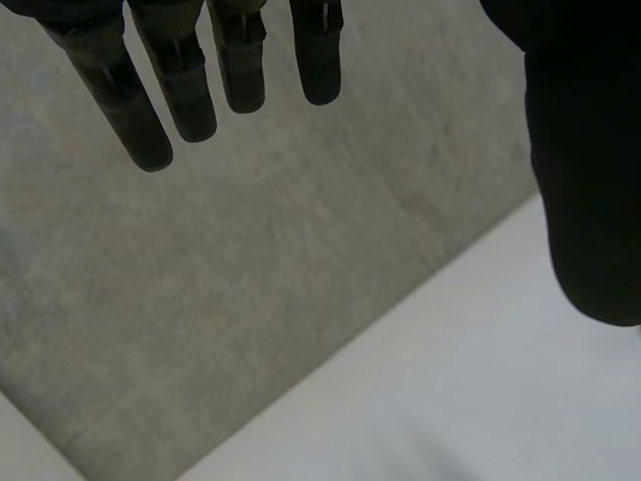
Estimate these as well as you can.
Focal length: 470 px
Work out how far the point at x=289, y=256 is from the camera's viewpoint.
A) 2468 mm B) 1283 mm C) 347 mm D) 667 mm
D
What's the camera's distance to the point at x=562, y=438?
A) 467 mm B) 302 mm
B
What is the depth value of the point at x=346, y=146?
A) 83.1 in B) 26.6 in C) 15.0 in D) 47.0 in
B
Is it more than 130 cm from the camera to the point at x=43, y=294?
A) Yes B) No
B
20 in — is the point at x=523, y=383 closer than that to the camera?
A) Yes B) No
A
